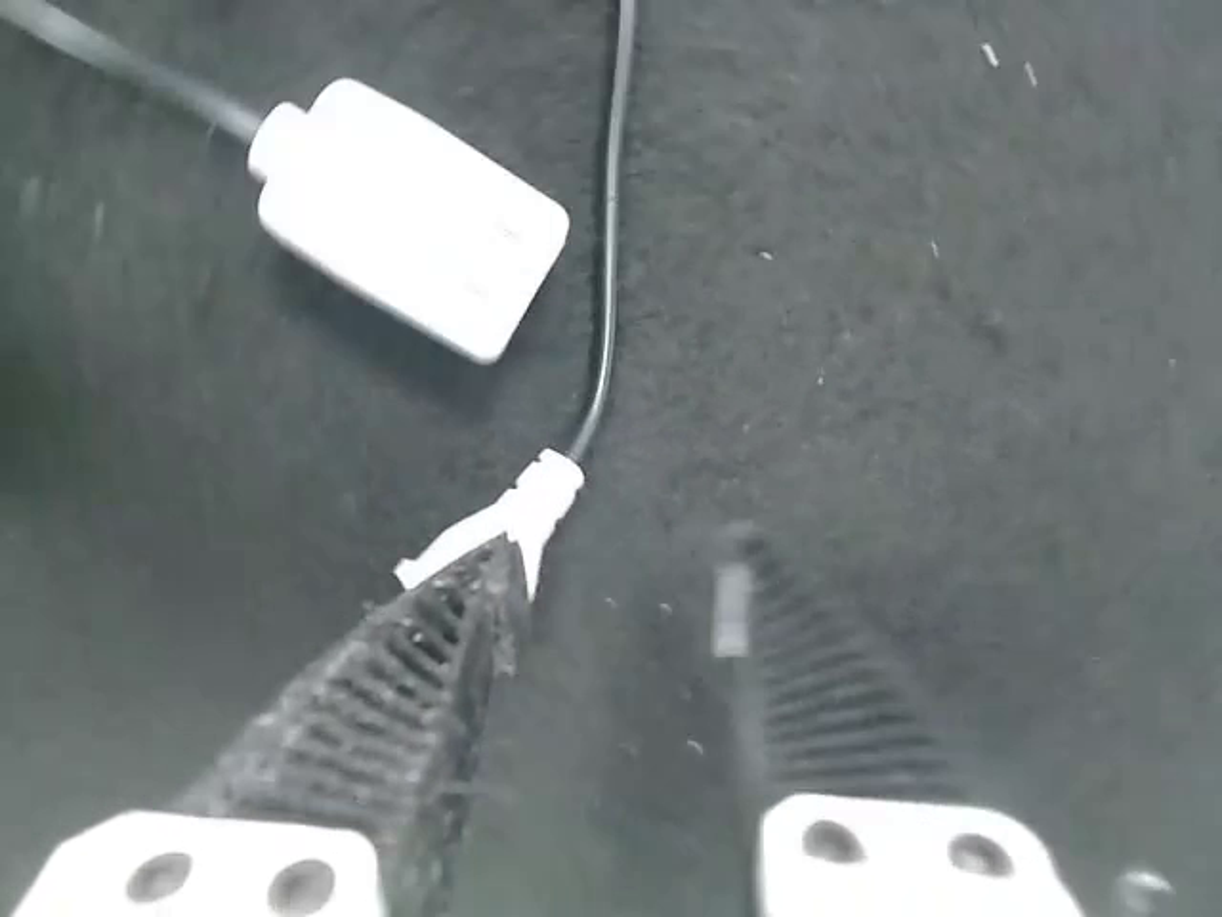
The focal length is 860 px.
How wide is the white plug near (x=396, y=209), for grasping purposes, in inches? 1.3in
